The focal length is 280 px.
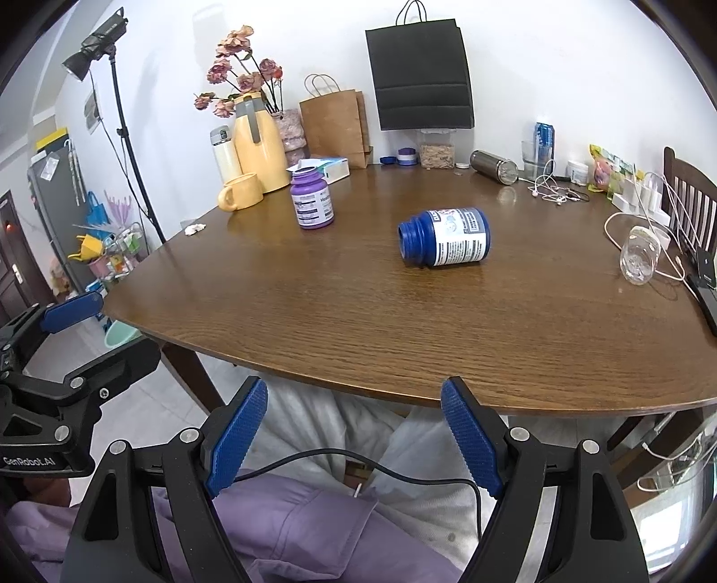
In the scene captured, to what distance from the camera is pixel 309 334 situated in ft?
0.843

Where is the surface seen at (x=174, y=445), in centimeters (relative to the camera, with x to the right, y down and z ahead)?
(-5.4, 4.2, 6.2)

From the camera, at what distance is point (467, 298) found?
10.29 inches

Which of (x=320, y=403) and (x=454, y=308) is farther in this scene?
(x=320, y=403)

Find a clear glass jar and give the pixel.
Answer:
[638, 260]

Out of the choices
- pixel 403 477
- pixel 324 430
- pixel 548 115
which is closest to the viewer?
pixel 403 477

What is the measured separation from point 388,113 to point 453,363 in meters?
0.681

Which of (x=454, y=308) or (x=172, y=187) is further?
(x=172, y=187)

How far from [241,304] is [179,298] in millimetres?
130

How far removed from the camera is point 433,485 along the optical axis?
0.778 ft

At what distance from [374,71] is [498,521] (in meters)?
0.825

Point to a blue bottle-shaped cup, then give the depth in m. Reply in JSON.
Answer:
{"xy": [443, 237], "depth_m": 0.268}

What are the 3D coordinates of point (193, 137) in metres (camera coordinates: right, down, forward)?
(-0.726, -0.755, 0.917)

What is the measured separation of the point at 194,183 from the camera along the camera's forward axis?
3.588ft

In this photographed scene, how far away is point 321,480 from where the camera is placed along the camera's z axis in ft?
0.872

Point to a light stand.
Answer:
[122, 133]

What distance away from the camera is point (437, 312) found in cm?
25.3

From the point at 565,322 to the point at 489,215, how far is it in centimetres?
25.4

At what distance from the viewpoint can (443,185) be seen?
0.550 m

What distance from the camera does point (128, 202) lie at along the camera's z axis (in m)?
1.331
